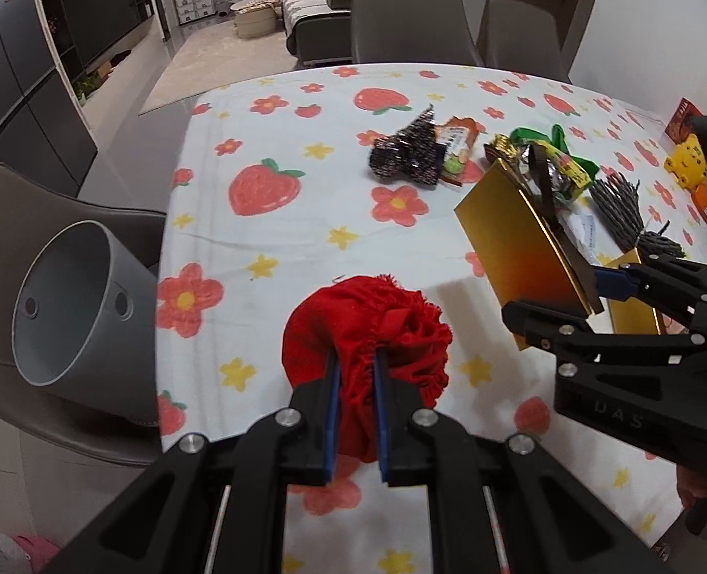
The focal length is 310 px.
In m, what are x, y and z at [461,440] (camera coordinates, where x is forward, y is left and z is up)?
(0.066, -0.026, -0.038)

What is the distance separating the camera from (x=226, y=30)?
2634mm

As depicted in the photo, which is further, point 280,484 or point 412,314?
point 412,314

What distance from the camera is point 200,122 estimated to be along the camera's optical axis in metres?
0.360

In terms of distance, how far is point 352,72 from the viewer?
0.421m

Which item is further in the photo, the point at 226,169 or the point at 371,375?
the point at 226,169

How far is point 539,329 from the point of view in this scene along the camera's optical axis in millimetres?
121

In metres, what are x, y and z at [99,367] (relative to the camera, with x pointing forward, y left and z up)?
(0.236, 0.263, -0.085)

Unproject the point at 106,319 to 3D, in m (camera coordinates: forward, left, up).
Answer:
(0.239, 0.246, -0.034)

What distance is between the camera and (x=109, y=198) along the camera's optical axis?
1328 mm

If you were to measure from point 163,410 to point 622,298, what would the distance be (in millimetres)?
315

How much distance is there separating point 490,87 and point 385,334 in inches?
20.66

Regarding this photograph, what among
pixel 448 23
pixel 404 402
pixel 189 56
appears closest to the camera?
pixel 404 402

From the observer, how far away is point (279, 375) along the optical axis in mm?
211

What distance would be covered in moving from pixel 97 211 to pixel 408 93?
1.950 feet

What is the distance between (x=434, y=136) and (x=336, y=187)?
10.6 cm

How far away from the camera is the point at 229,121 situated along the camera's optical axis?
35.6cm

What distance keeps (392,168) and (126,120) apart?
103.55 inches

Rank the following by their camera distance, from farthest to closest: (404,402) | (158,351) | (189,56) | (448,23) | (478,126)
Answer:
(189,56)
(448,23)
(478,126)
(158,351)
(404,402)

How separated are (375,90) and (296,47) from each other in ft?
6.680

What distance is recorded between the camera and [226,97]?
389 millimetres

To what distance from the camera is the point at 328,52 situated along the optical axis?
5.864ft

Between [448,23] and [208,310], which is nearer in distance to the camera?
[208,310]
